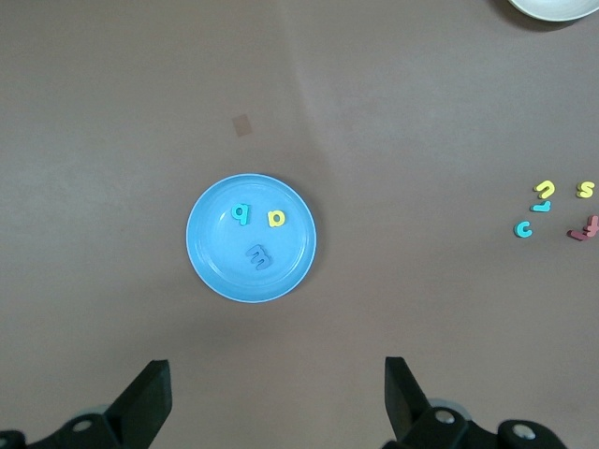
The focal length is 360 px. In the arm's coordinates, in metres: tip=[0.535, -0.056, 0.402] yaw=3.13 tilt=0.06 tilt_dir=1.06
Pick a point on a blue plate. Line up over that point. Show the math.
Blue plate: at (213, 264)
Where the gripper would land: (302, 233)
Gap right in the picture ≈ -0.140 m
Gap up in the picture ≈ -0.048 m
Picture right, in the arm's axes = (cos(yaw), sin(yaw)) = (cos(3.13), sin(3.13)) = (-1.000, 0.012)
Picture up, in the arm's axes = (-sin(yaw), cos(yaw)) = (-0.012, -1.000)
Move = gap right * picture right + gap up * picture up = -0.140 * (-1.000, 0.012) + (-0.048) * (-0.012, -1.000) = (0.141, 0.046) m
Target = tip + move = (0.535, -0.056) + (0.141, 0.046) = (0.676, -0.010) m
Length of the move = sqrt(0.141^2 + 0.046^2) = 0.148 m
Lined up already (within 0.02 m)? 0.148 >= 0.02, so no
